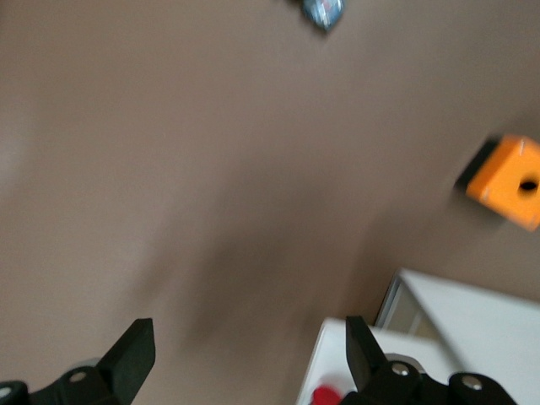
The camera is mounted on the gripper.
Prompt: How far does the arm still need to advance before the fingertips are even with the orange box at (508, 178)? No need to be exact. Spell it out.
Response: Two hundred four millimetres

Prompt: In the camera on the hand, the orange box at (508, 178) is how much up or down from the gripper center line? No need to be exact. Spell it out.
Response: Sixty-five millimetres up

Prompt: Relative to the gripper, how far over to the left or right is the orange box at (508, 178)? No need to be exact. Spell it out.
Response: Two hundred seventy-seven millimetres to the right

